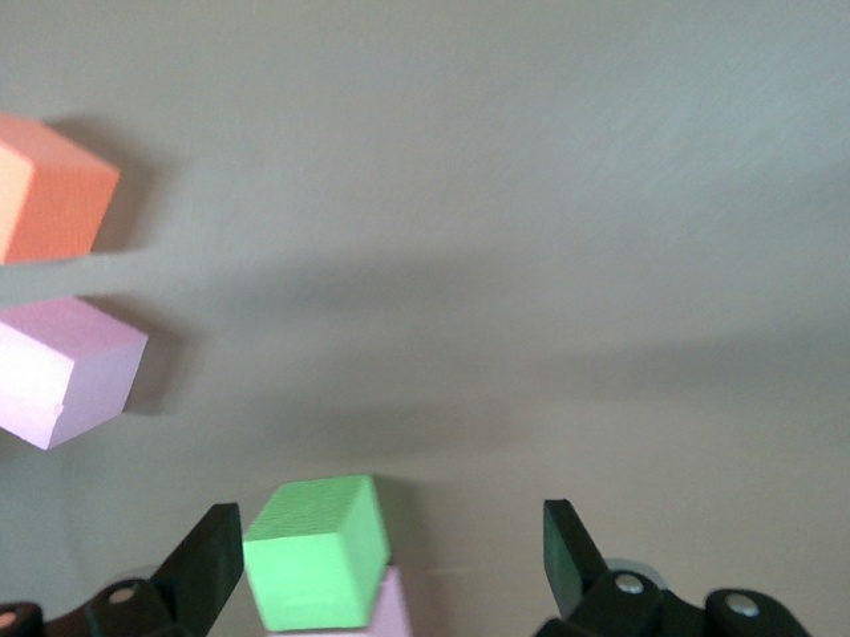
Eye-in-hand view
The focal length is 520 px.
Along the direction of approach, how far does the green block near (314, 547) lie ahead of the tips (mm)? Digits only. 85
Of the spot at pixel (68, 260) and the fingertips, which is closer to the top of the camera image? the spot at pixel (68, 260)
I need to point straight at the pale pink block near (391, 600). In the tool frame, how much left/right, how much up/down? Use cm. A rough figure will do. 1 to the left and 13 down
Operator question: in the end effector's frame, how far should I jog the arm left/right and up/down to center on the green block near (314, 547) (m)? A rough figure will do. 0.05 to the left and 0.06 down
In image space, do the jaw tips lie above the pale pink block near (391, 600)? yes
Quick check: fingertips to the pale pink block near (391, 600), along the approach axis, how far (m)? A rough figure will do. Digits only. 0.14
